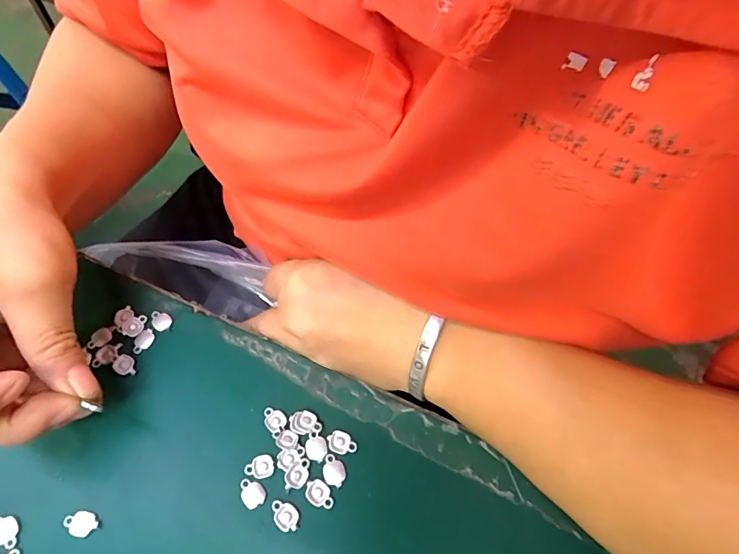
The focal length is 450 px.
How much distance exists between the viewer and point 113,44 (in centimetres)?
27.0

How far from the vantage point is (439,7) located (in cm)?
13.0

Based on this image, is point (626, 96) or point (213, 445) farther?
point (213, 445)

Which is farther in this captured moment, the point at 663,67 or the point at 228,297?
the point at 228,297

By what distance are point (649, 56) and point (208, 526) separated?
22.7cm

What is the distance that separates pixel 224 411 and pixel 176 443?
0.03 meters

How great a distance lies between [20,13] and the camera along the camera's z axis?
171.7cm

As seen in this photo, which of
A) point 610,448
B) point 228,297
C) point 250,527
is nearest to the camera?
point 610,448

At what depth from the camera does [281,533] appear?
0.19 m

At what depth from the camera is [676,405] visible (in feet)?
0.57

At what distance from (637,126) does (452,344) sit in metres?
0.11

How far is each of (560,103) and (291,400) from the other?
0.17m

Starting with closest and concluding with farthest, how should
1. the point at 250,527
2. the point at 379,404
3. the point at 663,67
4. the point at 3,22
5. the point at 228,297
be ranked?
the point at 663,67 → the point at 250,527 → the point at 379,404 → the point at 228,297 → the point at 3,22

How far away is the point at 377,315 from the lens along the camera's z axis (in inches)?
8.18

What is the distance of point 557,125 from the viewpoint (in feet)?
0.45

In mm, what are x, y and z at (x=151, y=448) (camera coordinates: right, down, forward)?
(-103, 82, 207)

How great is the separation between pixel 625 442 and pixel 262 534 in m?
0.15

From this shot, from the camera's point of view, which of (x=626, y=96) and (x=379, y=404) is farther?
(x=379, y=404)

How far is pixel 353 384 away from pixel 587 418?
0.10 m

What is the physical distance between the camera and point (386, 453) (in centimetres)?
21.3

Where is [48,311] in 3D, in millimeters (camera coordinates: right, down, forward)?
(-134, 15, 179)

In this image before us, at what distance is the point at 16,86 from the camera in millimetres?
1002

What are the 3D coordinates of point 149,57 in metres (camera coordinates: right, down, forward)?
(-0.142, -0.142, 0.284)
